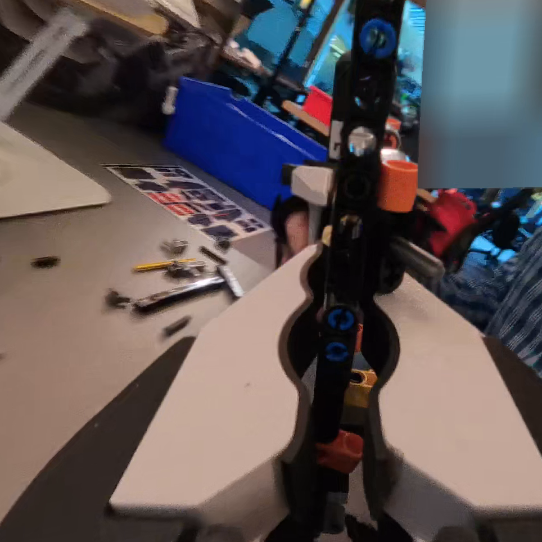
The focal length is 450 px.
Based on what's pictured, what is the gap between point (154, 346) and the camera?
1.026 ft

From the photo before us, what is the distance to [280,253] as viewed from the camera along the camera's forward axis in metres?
0.35

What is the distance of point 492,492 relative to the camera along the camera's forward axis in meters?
0.06

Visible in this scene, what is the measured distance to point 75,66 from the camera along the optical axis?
24.07 inches

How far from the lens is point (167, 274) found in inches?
15.86

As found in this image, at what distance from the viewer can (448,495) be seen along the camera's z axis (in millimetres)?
59

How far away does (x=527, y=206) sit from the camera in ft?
13.58

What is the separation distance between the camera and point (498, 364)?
80mm

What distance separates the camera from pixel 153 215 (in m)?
0.49
